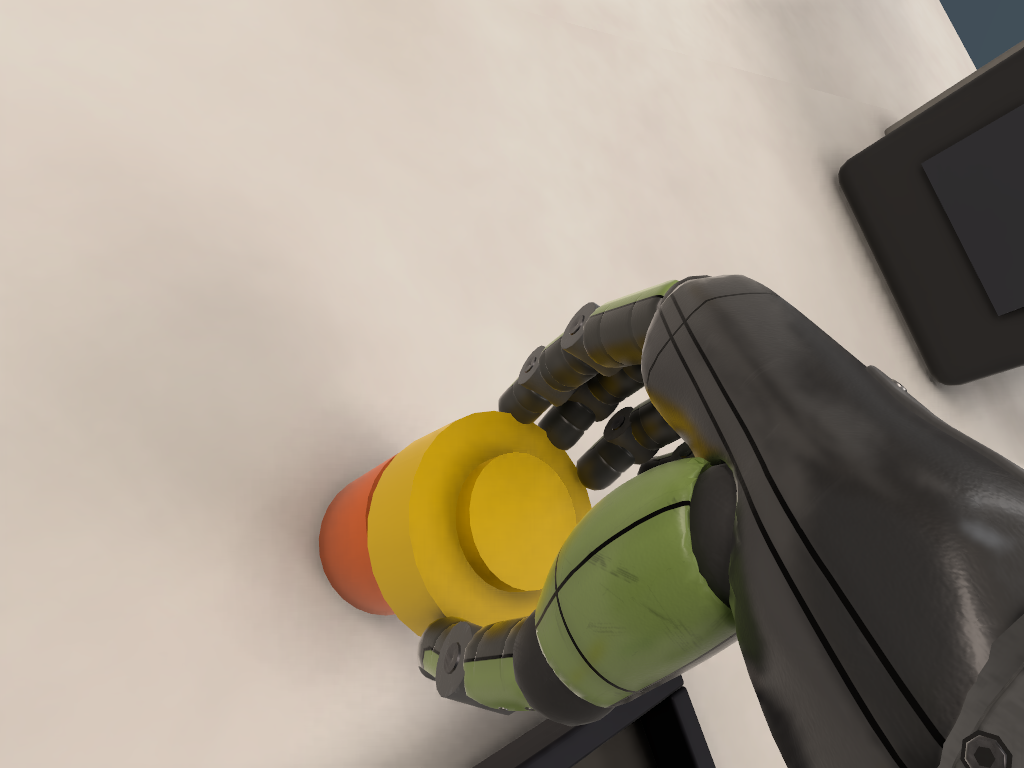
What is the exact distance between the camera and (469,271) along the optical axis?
1.177ft

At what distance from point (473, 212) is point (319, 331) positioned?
0.13 m

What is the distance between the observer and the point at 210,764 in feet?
0.71

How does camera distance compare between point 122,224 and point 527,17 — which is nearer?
point 122,224

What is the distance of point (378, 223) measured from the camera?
335 millimetres

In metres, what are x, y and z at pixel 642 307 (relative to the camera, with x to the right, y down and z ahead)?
(0.030, -0.018, 0.150)

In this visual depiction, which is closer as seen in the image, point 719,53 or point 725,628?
point 725,628

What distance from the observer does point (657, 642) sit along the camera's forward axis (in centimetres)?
9.9

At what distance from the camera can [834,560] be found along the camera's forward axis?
74 mm

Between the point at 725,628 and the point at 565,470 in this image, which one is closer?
the point at 725,628

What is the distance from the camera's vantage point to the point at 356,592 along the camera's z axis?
0.811ft

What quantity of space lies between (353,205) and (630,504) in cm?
27.2

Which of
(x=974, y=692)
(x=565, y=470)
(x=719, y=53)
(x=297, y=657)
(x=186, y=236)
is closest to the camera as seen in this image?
(x=974, y=692)

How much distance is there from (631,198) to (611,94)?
0.318ft

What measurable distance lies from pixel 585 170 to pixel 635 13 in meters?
0.22

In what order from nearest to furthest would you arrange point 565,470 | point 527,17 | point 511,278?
1. point 565,470
2. point 511,278
3. point 527,17

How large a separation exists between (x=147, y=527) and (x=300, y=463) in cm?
6.0

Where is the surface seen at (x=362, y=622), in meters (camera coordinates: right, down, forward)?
(-0.060, 0.096, 0.262)

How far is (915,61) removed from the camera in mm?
1060

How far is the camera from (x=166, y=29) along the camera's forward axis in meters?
0.30

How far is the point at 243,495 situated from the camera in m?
0.25

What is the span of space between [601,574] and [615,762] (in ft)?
0.79

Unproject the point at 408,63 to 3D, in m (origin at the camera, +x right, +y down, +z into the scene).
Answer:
(-0.062, -0.192, 0.389)
